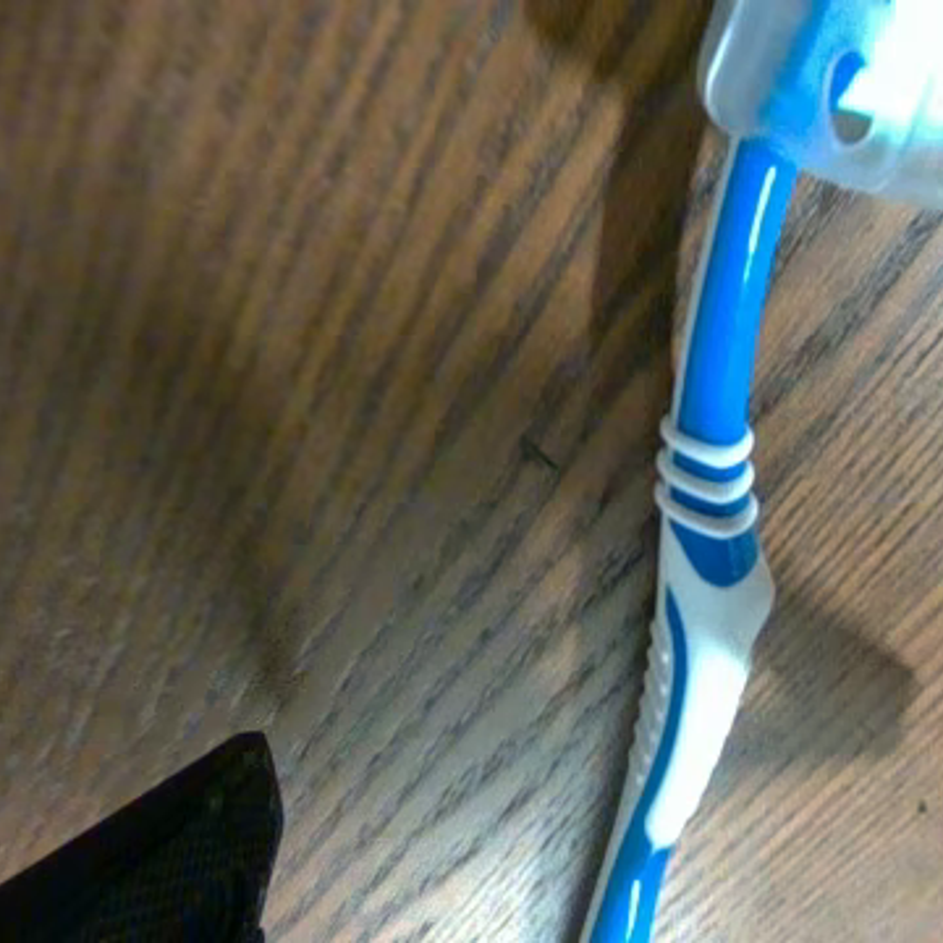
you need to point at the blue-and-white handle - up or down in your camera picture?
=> up
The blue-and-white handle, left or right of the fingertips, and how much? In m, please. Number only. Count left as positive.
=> -0.012
